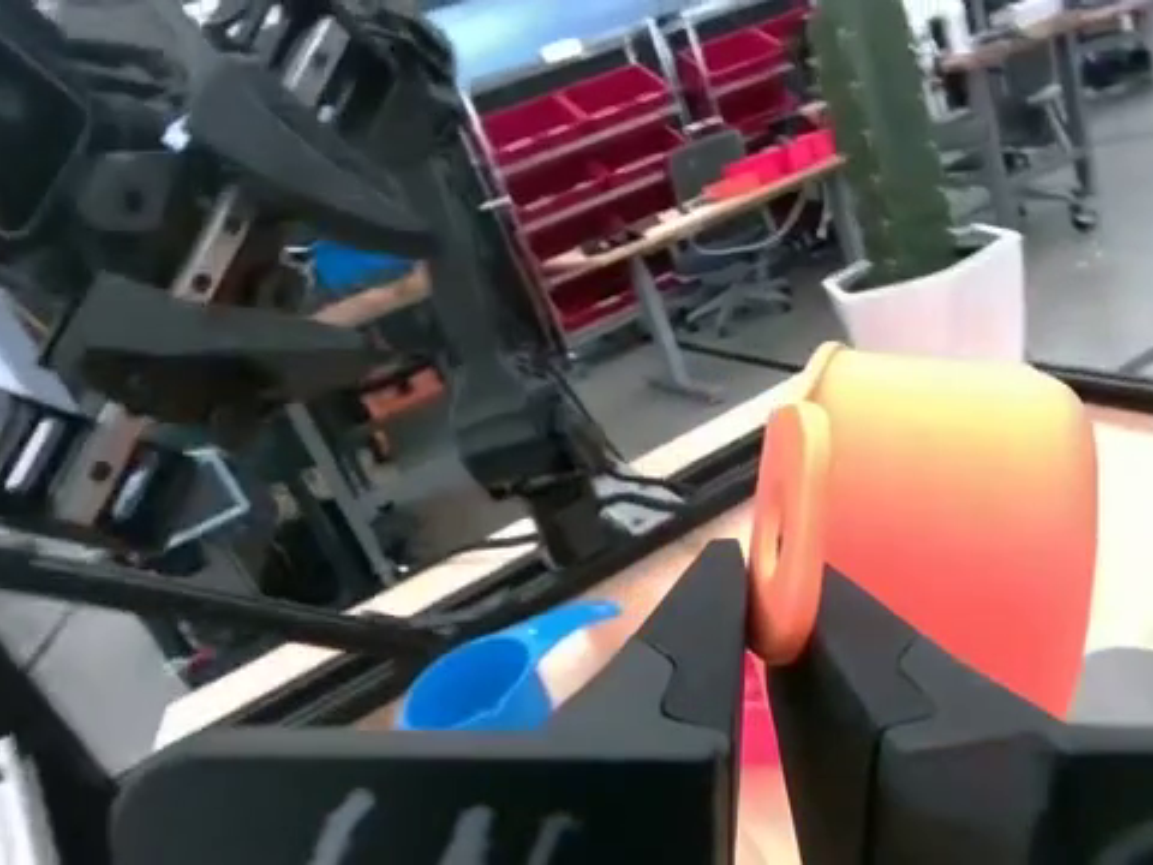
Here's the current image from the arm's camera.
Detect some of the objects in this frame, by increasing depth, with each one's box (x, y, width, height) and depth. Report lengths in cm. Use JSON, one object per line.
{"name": "blue cup", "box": [396, 601, 224, 129], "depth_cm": 45.7}
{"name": "green cactus", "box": [807, 0, 149, 286], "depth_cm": 50.5}
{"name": "white plant pot", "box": [824, 226, 202, 134], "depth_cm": 51.2}
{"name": "red storage bin", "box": [723, 147, 70, 38], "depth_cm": 326.1}
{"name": "red storage bin", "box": [552, 267, 85, 67], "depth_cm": 364.7}
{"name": "red storage bin", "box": [483, 94, 108, 72], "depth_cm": 366.2}
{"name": "office chair", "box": [668, 127, 122, 209], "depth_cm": 370.9}
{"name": "red storage bin", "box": [507, 159, 101, 72], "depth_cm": 373.2}
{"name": "red storage bin", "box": [601, 127, 84, 60], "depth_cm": 382.0}
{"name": "red storage bin", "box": [560, 65, 110, 65], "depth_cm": 387.9}
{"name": "red storage bin", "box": [677, 29, 111, 65], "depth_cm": 412.9}
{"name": "red storage bin", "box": [718, 79, 77, 60], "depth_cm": 418.4}

